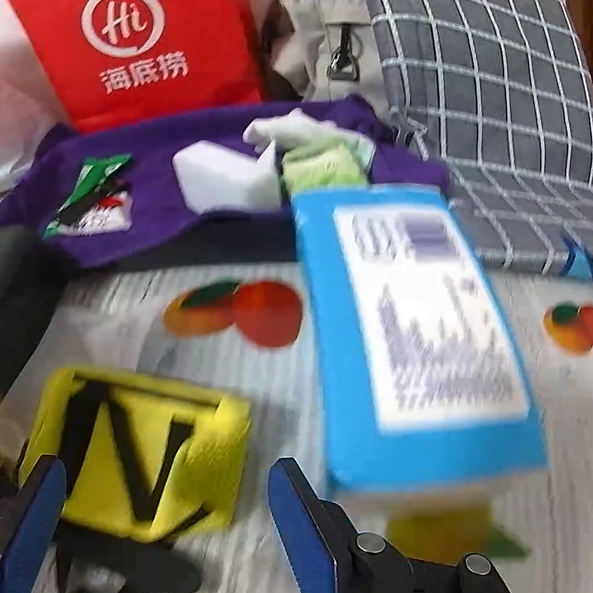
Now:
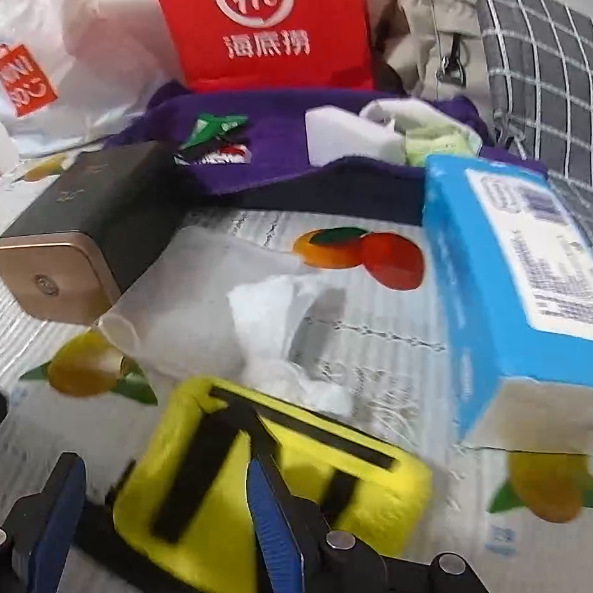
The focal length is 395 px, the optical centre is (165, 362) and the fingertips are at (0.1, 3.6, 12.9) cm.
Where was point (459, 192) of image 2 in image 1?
[322, 246]
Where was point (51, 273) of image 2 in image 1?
out of view
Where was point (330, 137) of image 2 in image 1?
[199, 184]
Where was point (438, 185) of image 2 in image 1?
[301, 236]
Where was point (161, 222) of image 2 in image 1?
[39, 303]
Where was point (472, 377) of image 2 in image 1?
[326, 466]
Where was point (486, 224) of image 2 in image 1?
[348, 287]
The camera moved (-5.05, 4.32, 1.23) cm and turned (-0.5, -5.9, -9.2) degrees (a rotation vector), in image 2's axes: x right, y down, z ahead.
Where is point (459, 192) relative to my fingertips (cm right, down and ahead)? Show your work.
In image 1: (322, 246)
Lens distortion: too large to triangulate
Estimated depth ≈ 14.1 cm
Right of the camera ≈ 14.5 cm
Down from the camera ≈ -8.4 cm
Offset = (right, down, depth) − fingertips = (14.5, -8.4, 14.1) − (0.1, 3.6, 12.9) = (14.4, -12.0, 1.2) cm
Would the fingertips close on that exact spot? no
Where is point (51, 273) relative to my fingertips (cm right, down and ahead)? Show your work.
In image 1: out of view, so can't triangulate
Estimated depth ≈ 20.8 cm
Right of the camera ≈ -6.3 cm
Down from the camera ≈ -5.0 cm
Offset = (right, down, depth) − fingertips = (-6.3, -5.0, 20.8) − (0.1, 3.6, 12.9) = (-6.4, -8.6, 7.9) cm
Would the fingertips close on that exact spot? no
